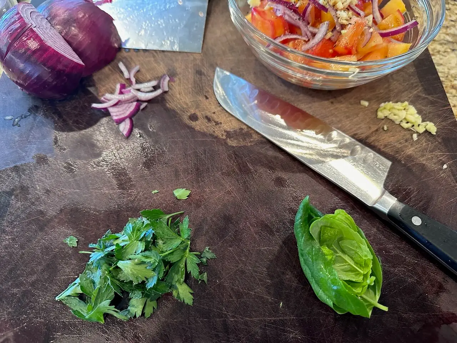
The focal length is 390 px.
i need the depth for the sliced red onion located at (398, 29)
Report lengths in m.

The camera is 0.369 m from the sliced red onion located at (398, 29).

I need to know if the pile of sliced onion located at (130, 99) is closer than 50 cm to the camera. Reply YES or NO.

YES

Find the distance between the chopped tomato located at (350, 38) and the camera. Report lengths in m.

Estimated at 0.346 m.

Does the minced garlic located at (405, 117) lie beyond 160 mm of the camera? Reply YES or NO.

YES

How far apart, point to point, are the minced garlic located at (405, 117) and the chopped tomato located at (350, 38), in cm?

About 10.1 cm.

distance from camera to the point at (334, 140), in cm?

I'd estimate 36.5 cm.

